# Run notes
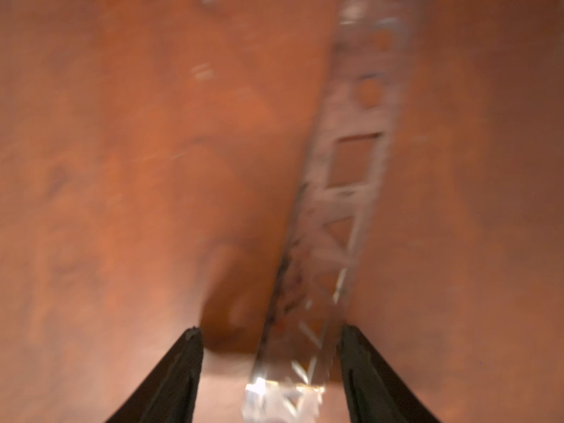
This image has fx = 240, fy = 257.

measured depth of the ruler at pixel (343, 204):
96 mm
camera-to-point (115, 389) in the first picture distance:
101 mm
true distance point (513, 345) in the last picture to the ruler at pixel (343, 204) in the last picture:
87 mm
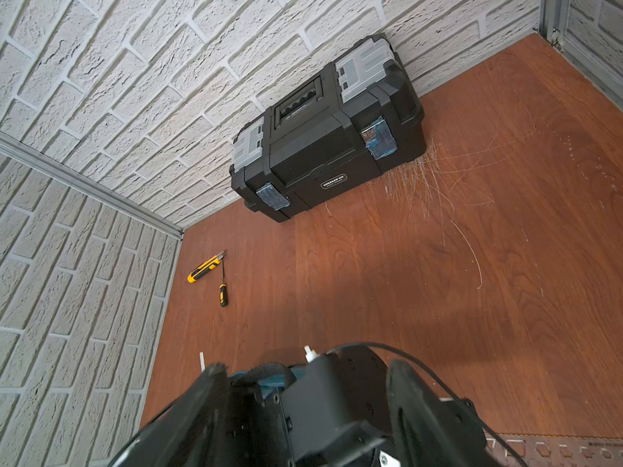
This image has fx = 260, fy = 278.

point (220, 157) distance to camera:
755 mm
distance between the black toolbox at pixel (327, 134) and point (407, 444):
446 mm
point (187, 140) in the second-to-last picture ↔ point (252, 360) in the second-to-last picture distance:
89 mm
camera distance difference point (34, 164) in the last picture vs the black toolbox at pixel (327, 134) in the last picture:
245 mm
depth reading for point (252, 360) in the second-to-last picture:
100 mm
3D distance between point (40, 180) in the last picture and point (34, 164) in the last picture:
41 mm
